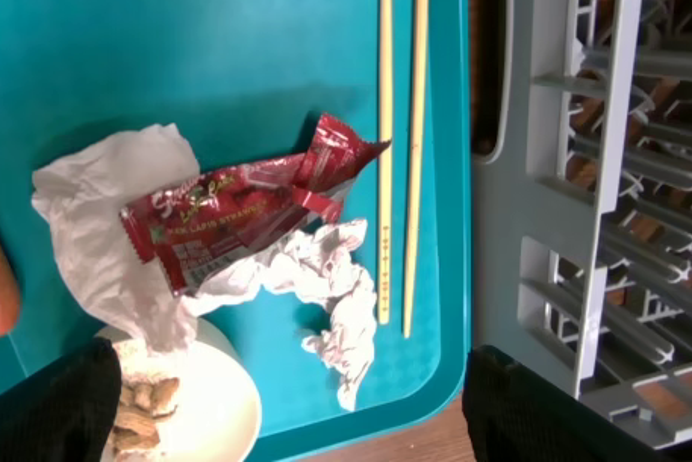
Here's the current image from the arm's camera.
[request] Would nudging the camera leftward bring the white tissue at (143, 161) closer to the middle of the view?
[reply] yes
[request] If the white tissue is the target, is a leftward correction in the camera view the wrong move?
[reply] no
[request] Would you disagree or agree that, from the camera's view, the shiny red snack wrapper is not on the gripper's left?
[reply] disagree
